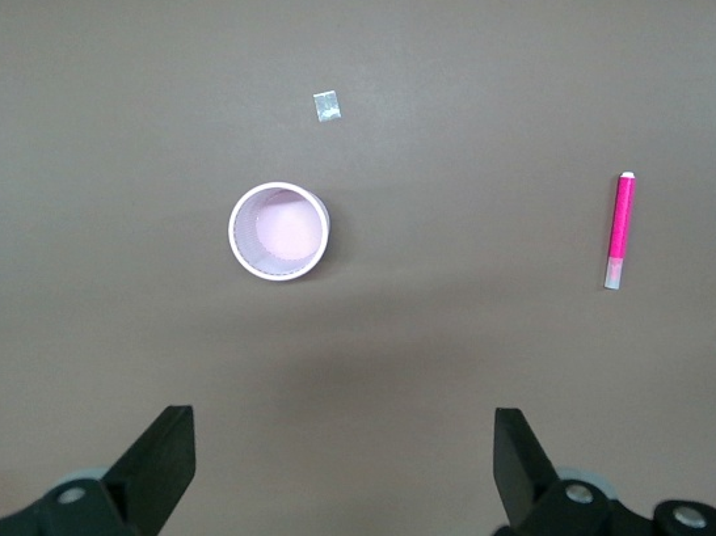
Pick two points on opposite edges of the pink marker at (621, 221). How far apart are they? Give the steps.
Actual size ≈ 13.2 cm
Opposite edges: (612, 289), (628, 172)
Size in pixels = √((628 − 612)² + (289 − 172)²) = 118 px
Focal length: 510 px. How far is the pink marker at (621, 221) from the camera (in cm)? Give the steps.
Distance from the camera = focal length × actual size ÷ size in pixels = 510 × 13.2 ÷ 118 = 57.1 cm
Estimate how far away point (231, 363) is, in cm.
57.0
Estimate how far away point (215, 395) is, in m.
0.572
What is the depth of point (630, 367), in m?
0.586
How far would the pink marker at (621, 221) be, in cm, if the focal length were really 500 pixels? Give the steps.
Distance from the camera = focal length × actual size ÷ size in pixels = 500 × 13.2 ÷ 118 = 55.9 cm
